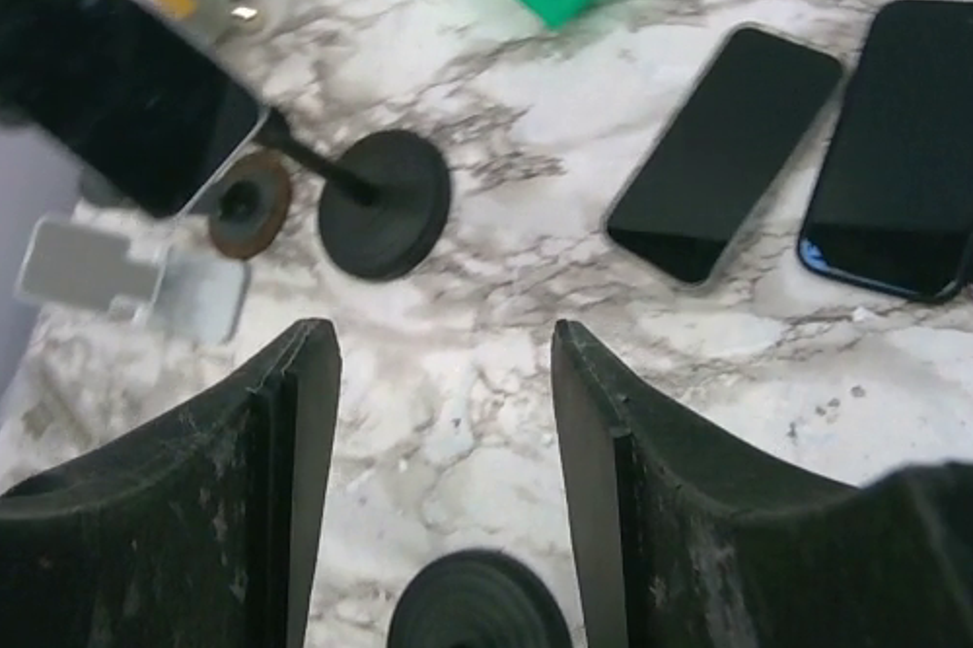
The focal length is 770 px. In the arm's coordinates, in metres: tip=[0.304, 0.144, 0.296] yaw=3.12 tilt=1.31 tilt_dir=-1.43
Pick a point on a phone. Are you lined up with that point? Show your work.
Phone: pixel (748, 113)
Going straight down, the gripper lands at: (763, 466)
Offset right in the image ≈ 0.023 m
Offset up in the image ≈ 0.183 m
Image right, in the arm's axes = (cos(yaw), sin(yaw)) = (cos(3.12), sin(3.12)) = (-1.000, 0.022)
Image up, in the arm's axes = (-sin(yaw), cos(yaw)) = (-0.022, -1.000)
Move = offset right × image right + offset up × image up = 0.023 × (-1.000, 0.022) + 0.183 × (-0.022, -1.000) = (-0.027, -0.182) m
Goal = tip + move = (0.304, 0.144) + (-0.027, -0.182) = (0.277, -0.038) m
Length of the move = √((-0.027)² + (-0.182)²) = 0.184 m
Lined up (within 0.02 m)? 0.184 ≥ 0.02, so no
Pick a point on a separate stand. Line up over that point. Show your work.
Separate stand: pixel (384, 203)
Going straight down, the gripper lands at: (763, 466)
Offset right in the image ≈ -0.220 m
Offset up in the image ≈ 0.186 m
Image right, in the arm's axes = (cos(yaw), sin(yaw)) = (cos(3.12), sin(3.12)) = (-1.000, 0.022)
Image up, in the arm's axes = (-sin(yaw), cos(yaw)) = (-0.022, -1.000)
Move = offset right × image right + offset up × image up = -0.220 × (-1.000, 0.022) + 0.186 × (-0.022, -1.000) = (0.216, -0.191) m
Goal = tip + move = (0.304, 0.144) + (0.216, -0.191) = (0.520, -0.047) m
Length of the move = √(0.216² + (-0.191)²) = 0.288 m
Lined up already (within 0.02 m)? 0.288 ≥ 0.02, so no
